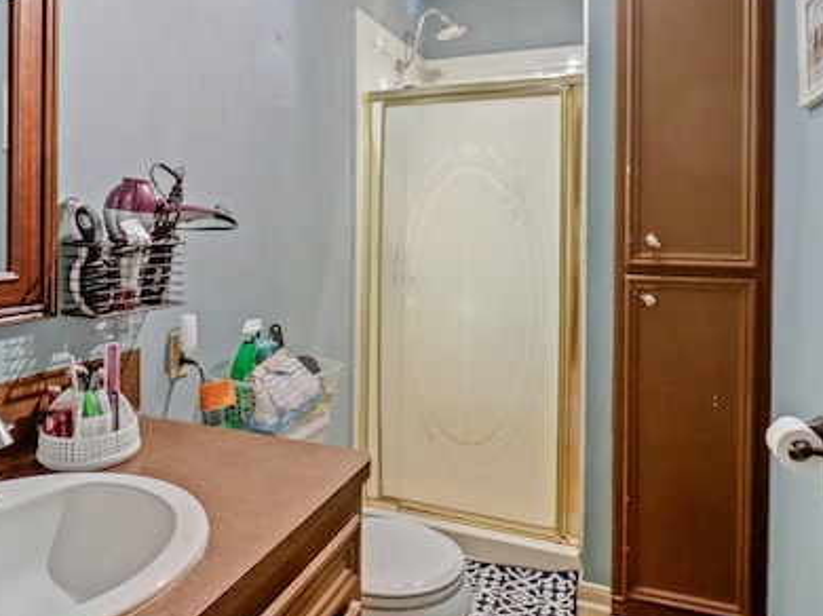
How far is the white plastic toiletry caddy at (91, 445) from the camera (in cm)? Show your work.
Endpoints: (37, 461), (138, 416)
Actual size ≈ 18.5 cm
Size in the image = √((138 − 37)² + (461 − 416)²) = 111 px
Focal length ≈ 670 px
Distance from the camera = focal length × actual size / size in the image = 670 × 18.5 / 111 = 111.7 cm
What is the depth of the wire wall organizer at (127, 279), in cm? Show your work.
Endpoints: (58, 283), (181, 283)
Actual size ≈ 23.5 cm
Size in the image = 181 − 58 = 123 px
Distance from the camera = focal length × actual size / size in the image = 670 × 23.5 / 123 = 128.0 cm
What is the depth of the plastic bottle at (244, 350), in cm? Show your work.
Endpoints: (259, 318), (239, 381)
Actual size ≈ 17.6 cm
Size in the image = √((259 − 239)² + (381 − 318)²) = 66 px
Distance from the camera = focal length × actual size / size in the image = 670 × 17.6 / 66 = 178.7 cm
